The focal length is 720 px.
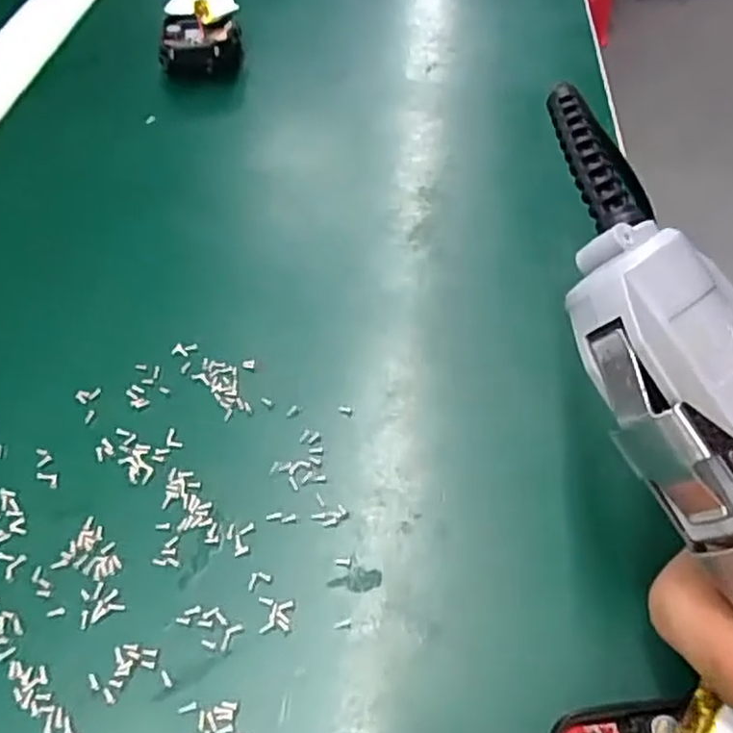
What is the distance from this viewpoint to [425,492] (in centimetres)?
22.0

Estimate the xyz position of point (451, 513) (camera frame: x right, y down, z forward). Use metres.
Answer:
(0.025, 0.043, 0.217)

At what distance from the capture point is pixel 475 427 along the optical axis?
0.233 m

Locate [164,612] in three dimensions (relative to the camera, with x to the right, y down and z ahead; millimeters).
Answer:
(-53, 64, 202)

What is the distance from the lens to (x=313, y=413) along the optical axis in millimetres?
238

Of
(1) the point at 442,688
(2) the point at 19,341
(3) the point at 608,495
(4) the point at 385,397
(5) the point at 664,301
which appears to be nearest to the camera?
(5) the point at 664,301

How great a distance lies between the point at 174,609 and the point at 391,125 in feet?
0.774

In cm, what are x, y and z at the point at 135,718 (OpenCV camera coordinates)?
(-5.5, 8.4, 18.7)

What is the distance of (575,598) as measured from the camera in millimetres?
202

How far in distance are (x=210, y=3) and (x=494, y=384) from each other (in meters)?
0.271

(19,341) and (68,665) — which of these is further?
(19,341)

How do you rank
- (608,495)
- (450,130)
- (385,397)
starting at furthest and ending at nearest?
(450,130)
(385,397)
(608,495)

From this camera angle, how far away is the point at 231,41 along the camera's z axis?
36.2 cm

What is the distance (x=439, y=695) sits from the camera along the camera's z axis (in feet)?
0.618

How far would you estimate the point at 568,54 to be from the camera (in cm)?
39.1

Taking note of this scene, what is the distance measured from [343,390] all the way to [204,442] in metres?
0.047

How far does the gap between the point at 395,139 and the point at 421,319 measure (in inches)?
4.51

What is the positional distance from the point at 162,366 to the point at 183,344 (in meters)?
0.010

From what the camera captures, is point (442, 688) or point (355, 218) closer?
point (442, 688)

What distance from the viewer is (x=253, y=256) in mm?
284

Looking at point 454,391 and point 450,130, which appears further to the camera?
point 450,130

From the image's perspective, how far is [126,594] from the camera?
8.07 inches
